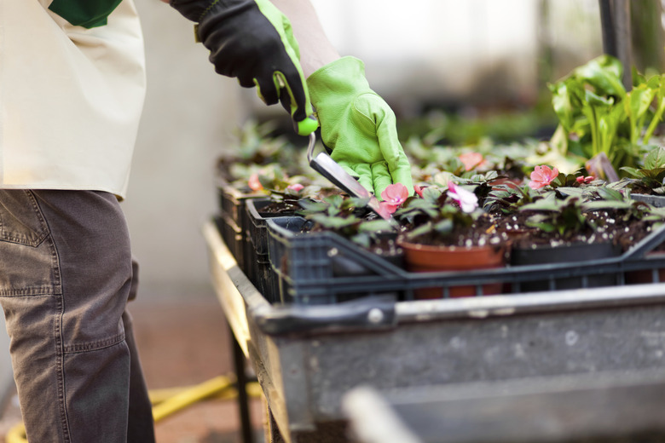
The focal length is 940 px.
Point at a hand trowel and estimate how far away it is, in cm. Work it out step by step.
Location: (342, 178)
Edge pixels: (307, 147), (396, 222)
Apparent span = sqrt((396 - 307)**2 + (222 - 147)**2) = 116 px
Actual span ~ 14.3 cm
Distance = focal length * actual span / apparent span = 940 * 14.3 / 116 = 115.9 cm
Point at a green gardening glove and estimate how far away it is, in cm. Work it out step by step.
Location: (358, 125)
Edge pixels: (326, 66), (409, 193)
Apparent span = sqrt((409 - 326)**2 + (193 - 66)**2) = 152 px
Actual span ~ 21.1 cm
Distance = focal length * actual span / apparent span = 940 * 21.1 / 152 = 130.5 cm
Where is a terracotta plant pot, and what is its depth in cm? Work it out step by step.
Location: (452, 263)
Edge pixels: (405, 263), (502, 267)
Apparent span = sqrt((502 - 405)**2 + (267 - 263)**2) = 97 px
Actual span ~ 9.9 cm
Distance = focal length * actual span / apparent span = 940 * 9.9 / 97 = 95.9 cm
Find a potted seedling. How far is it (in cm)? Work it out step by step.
Location: (448, 237)
Edge pixels: (416, 195), (493, 293)
Apparent span = sqrt((493 - 416)**2 + (293 - 195)**2) = 125 px
Actual span ~ 13.2 cm
Distance = focal length * actual span / apparent span = 940 * 13.2 / 125 = 99.3 cm
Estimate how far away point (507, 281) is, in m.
0.952
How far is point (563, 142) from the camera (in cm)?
166.2
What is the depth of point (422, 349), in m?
0.915
